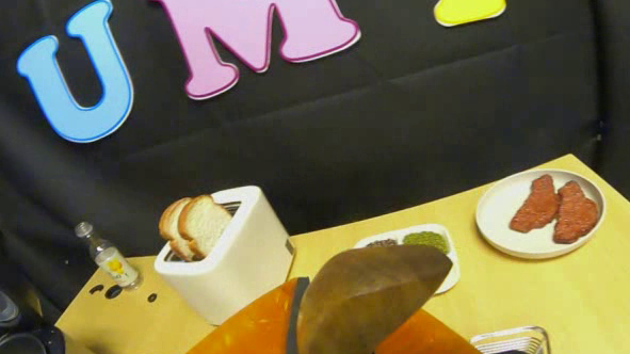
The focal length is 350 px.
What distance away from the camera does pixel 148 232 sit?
76.0 cm

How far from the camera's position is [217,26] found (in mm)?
539

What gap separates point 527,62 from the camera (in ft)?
1.915

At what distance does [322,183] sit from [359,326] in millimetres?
628

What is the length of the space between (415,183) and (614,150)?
0.563 meters

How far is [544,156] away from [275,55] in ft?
2.211

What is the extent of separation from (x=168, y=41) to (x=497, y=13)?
0.648 meters

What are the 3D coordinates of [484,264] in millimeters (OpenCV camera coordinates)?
(230, 146, 419)

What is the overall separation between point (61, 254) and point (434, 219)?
3.260 feet

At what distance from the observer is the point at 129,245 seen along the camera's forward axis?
0.777 metres

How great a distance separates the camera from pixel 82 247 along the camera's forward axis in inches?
30.93

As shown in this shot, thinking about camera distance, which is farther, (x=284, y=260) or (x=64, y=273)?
(x=64, y=273)

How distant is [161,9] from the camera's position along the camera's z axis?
0.517 metres

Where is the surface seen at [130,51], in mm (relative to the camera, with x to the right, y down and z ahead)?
(-363, -260, 552)

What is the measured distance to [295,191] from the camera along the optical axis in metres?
0.711

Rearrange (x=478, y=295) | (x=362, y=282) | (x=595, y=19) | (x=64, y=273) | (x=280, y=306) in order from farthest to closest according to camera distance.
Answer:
(x=64, y=273)
(x=595, y=19)
(x=478, y=295)
(x=280, y=306)
(x=362, y=282)

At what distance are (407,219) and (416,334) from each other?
19.62 inches

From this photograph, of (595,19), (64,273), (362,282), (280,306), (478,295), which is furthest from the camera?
(64,273)

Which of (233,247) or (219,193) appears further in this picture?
(219,193)

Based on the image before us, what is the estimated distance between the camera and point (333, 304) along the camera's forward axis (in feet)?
0.248

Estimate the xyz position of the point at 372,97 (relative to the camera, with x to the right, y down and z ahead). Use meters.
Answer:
(0.108, -0.167, 0.618)

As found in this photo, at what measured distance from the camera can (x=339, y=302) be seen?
7.4 cm
